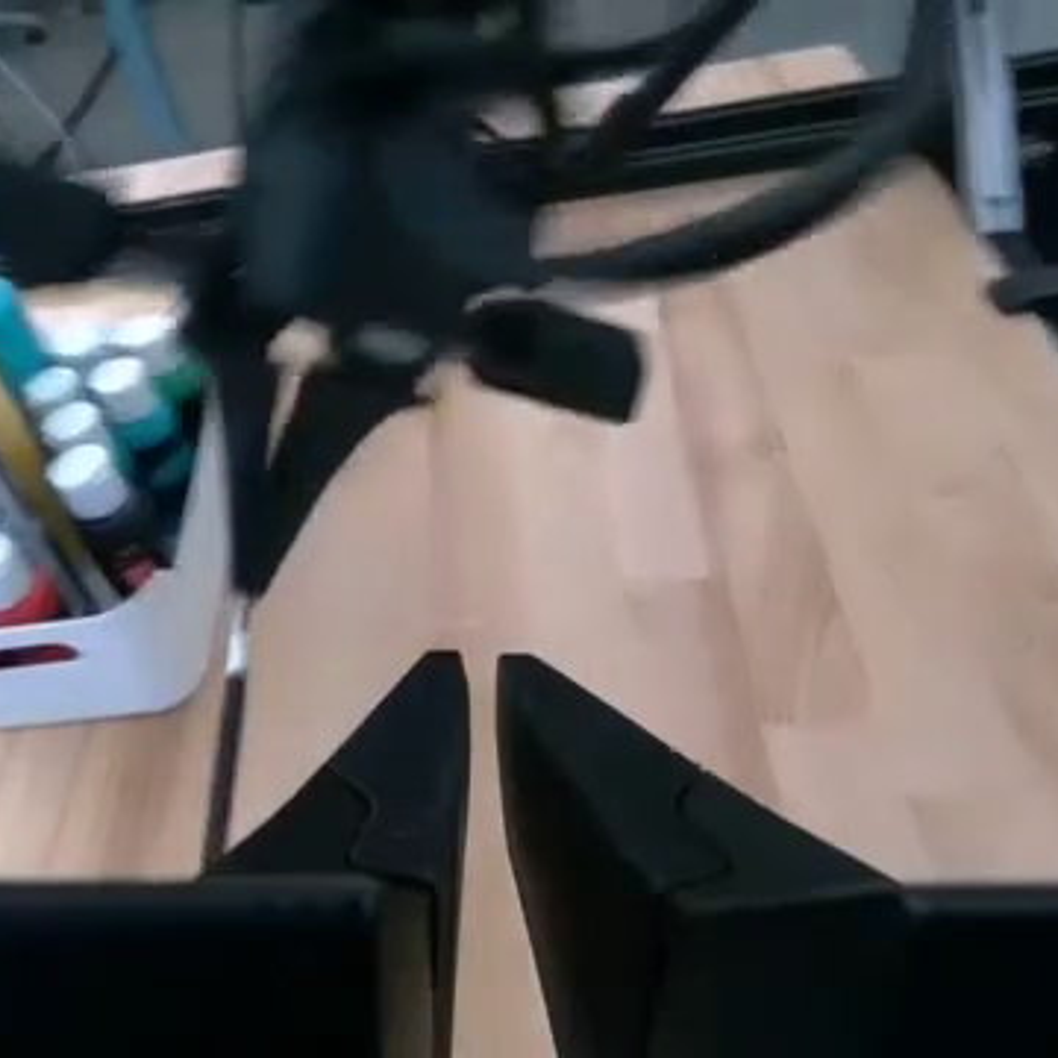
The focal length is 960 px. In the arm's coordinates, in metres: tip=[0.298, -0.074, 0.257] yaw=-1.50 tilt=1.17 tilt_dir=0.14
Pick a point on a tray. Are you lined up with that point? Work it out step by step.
Tray: pixel (83, 662)
Spot straight below the gripper: below the image
Offset right in the image ≈ -0.183 m
Offset up in the image ≈ 0.196 m
Image right, in the arm's axes = (cos(yaw), sin(yaw)) = (cos(-1.50), sin(-1.50)) = (0.071, -0.997)
Image up, in the arm's axes = (-sin(yaw), cos(yaw)) = (0.997, 0.071)
Move = offset right · image right + offset up · image up = -0.183 · (0.071, -0.997) + 0.196 · (0.997, 0.071) = (0.182, 0.196) m
Target = tip + move = (0.298, -0.074) + (0.182, 0.196) = (0.480, 0.122) m
Distance to move = √(0.182² + 0.196²) = 0.267 m
Lined up (within 0.02 m)? 0.267 ≥ 0.02, so no
